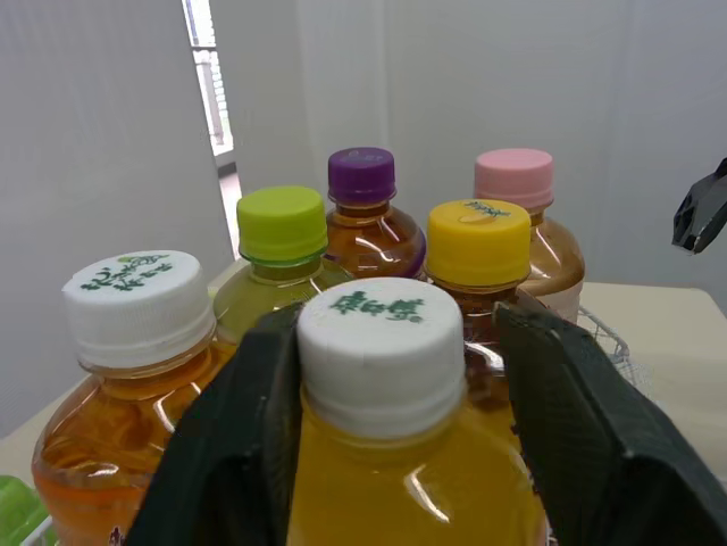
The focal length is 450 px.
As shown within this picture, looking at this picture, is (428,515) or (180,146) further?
(180,146)

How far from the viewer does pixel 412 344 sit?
7.5cm

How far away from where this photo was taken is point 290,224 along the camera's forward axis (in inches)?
5.44

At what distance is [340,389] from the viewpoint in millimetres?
78

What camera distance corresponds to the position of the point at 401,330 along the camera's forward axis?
0.260 ft

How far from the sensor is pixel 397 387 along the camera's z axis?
0.08m

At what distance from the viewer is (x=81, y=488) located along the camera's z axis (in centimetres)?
11.2

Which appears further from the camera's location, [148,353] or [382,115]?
[382,115]

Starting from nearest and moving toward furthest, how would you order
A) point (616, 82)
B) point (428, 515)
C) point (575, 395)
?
point (575, 395) → point (428, 515) → point (616, 82)

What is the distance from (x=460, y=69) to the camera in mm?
825

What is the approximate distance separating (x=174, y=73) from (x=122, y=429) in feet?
2.67

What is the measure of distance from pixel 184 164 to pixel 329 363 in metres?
0.83

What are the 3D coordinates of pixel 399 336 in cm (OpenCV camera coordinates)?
(0.6, 1.1, 7.8)

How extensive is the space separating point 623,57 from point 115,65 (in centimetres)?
84.1

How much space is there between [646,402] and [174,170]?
85.6 cm

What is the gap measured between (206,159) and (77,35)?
275mm

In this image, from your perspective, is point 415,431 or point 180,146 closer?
point 415,431

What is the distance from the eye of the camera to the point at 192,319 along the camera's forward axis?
0.11m

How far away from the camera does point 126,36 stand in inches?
27.32

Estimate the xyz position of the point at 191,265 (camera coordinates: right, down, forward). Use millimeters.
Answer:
(-44, -2, 113)

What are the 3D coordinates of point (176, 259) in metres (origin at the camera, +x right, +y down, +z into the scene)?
(-0.048, -0.003, 0.114)

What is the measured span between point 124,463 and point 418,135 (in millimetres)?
820

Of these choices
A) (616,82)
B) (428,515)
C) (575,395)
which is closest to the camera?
(575,395)
